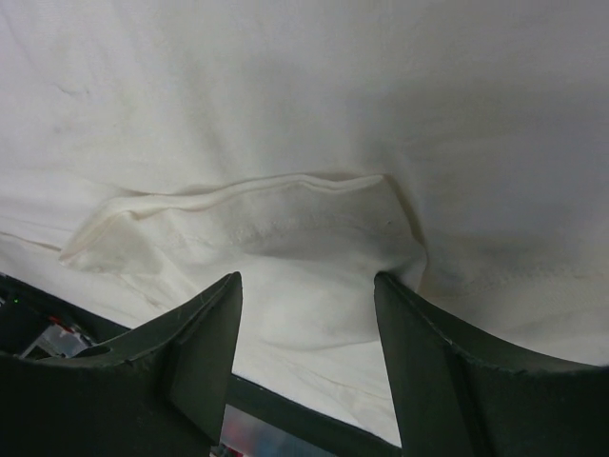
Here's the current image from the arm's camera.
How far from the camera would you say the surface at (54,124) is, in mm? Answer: Seen from the camera, the surface at (54,124) lies at a depth of 172 mm.
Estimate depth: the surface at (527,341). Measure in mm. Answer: The surface at (527,341) is at a depth of 140 mm.
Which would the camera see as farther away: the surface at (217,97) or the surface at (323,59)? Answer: Ranking the surface at (217,97) and the surface at (323,59) by depth, the farther comes out as the surface at (217,97).
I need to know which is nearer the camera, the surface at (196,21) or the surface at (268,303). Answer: Looking at the surface at (196,21) and the surface at (268,303), the camera sits closer to the surface at (196,21).
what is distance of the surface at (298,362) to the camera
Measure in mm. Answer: The distance from the camera to the surface at (298,362) comes out to 265 mm.
